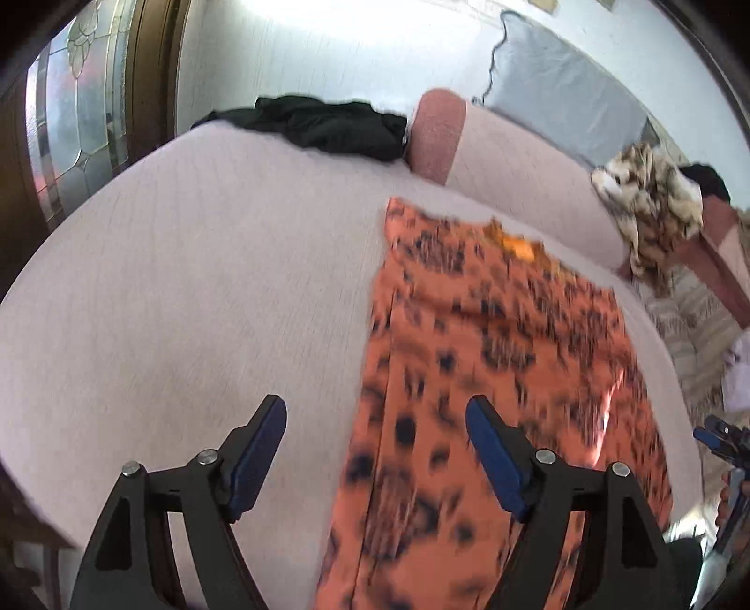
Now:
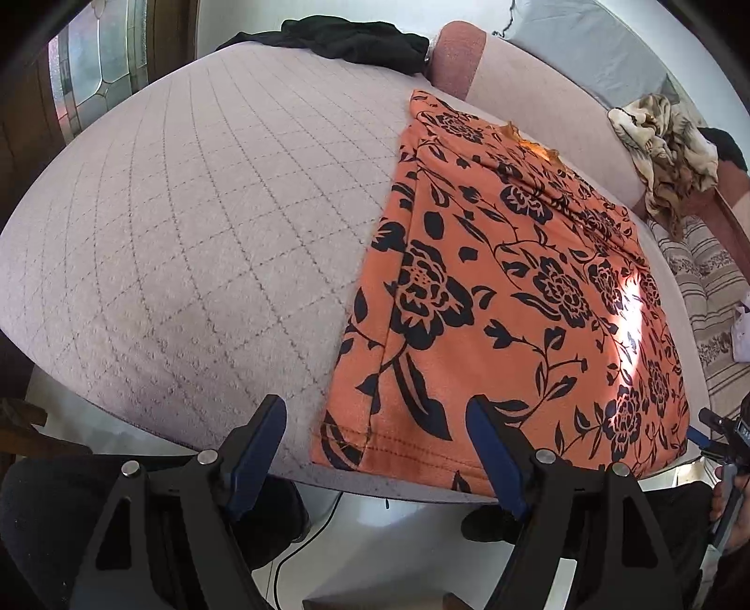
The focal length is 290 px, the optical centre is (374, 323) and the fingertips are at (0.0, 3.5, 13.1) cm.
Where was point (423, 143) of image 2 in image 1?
[397, 302]
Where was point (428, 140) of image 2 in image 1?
[403, 294]
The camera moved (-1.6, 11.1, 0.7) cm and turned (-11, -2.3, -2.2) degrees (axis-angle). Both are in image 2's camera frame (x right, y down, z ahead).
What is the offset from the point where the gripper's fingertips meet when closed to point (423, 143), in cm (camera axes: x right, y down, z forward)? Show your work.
Same point in image 1: (397, 302)
Lens distortion: too large to triangulate
Depth by eye ≈ 25.0 cm
Right of the camera ≈ 5.0 cm
Down from the camera ≈ -18.1 cm
From the fingertips = (right, down, depth) − fingertips = (5.0, -18.1, 25.0) − (0.0, 3.5, 13.1) = (5.0, -21.6, 11.9) cm
Between the fingers? no
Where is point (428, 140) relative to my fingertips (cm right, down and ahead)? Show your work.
Same point in image 1: (403, 294)
Lens distortion: too large to triangulate
Depth by eye ≈ 25.2 cm
Right of the camera ≈ 5.6 cm
Down from the camera ≈ -18.8 cm
From the fingertips = (right, down, depth) − fingertips = (5.6, -18.8, 25.2) − (0.0, 3.5, 13.1) = (5.6, -22.3, 12.1) cm
Between the fingers? no
